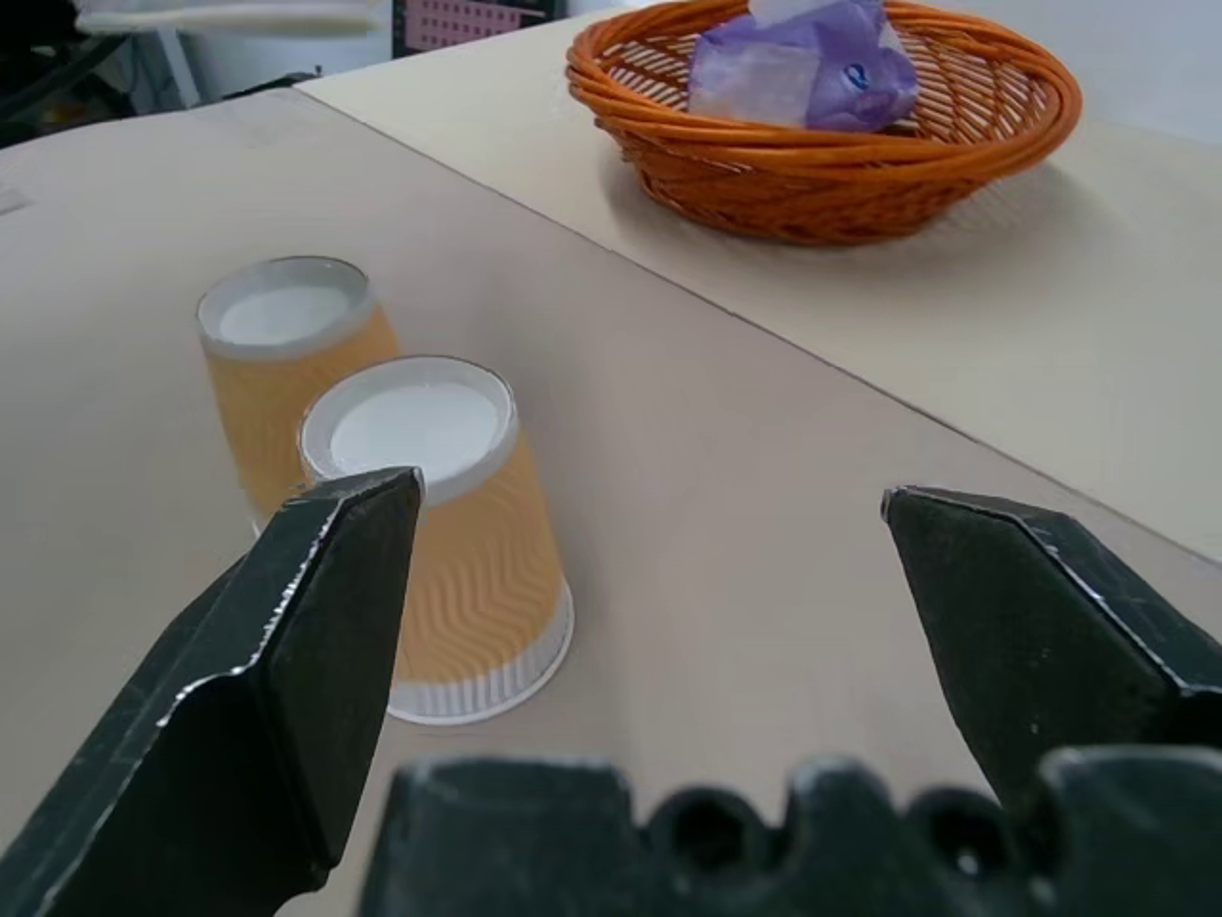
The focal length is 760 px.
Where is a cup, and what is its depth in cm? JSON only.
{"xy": [485, 631], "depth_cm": 19.6}
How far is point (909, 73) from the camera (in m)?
0.451
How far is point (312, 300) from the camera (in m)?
0.235
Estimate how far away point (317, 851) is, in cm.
6.7
